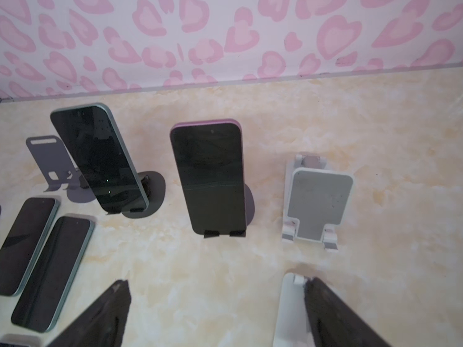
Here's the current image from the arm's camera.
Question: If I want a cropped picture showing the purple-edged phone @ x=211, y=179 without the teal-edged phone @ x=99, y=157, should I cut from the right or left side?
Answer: Left

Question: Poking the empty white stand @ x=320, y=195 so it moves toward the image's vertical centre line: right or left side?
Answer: Right

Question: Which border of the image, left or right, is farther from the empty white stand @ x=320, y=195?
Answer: Left

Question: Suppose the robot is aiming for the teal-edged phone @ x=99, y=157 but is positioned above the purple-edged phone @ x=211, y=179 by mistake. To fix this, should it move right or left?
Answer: Left

